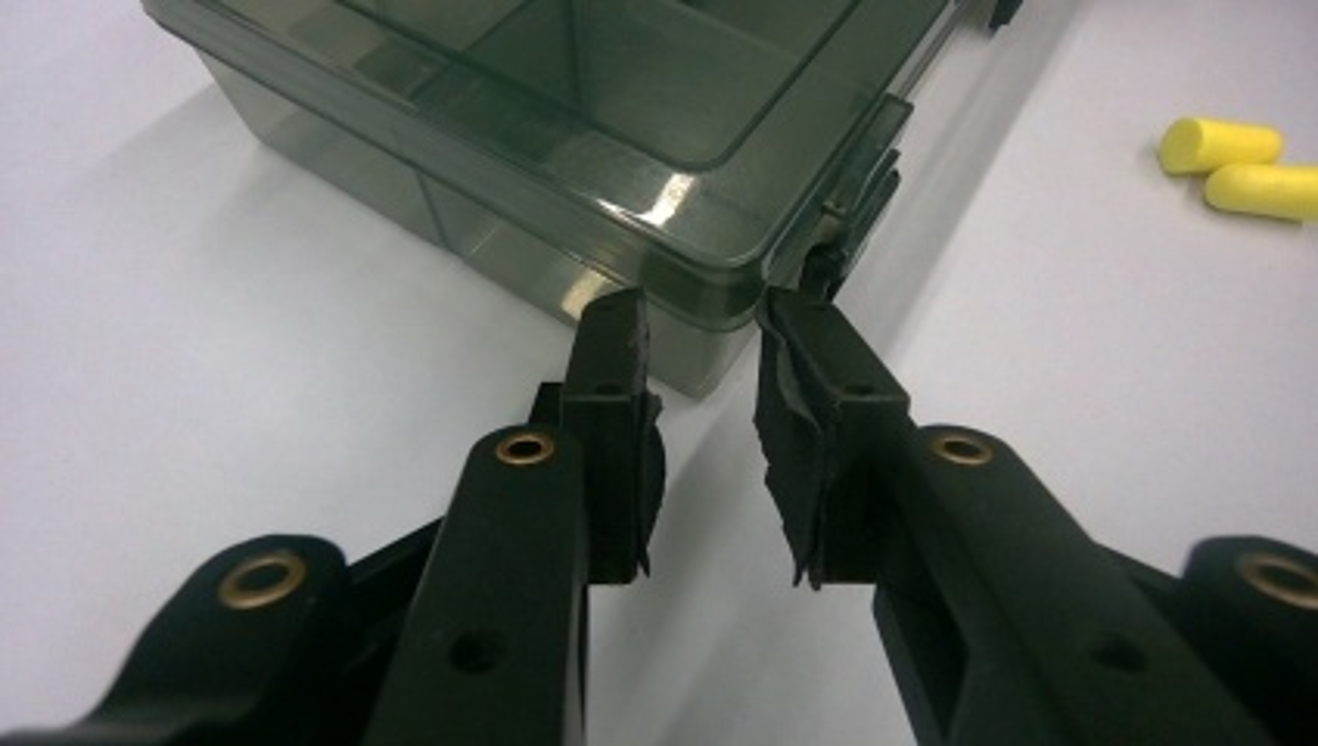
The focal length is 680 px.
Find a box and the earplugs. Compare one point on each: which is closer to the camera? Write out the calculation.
Box: pixel (654, 94), depth ≈ 11.0 cm
Earplugs: pixel (1235, 163), depth ≈ 15.7 cm
Depths: 11.0 < 15.7
Closer: box
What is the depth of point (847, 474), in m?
0.076
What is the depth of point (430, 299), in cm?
14.2
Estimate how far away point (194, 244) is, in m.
0.147
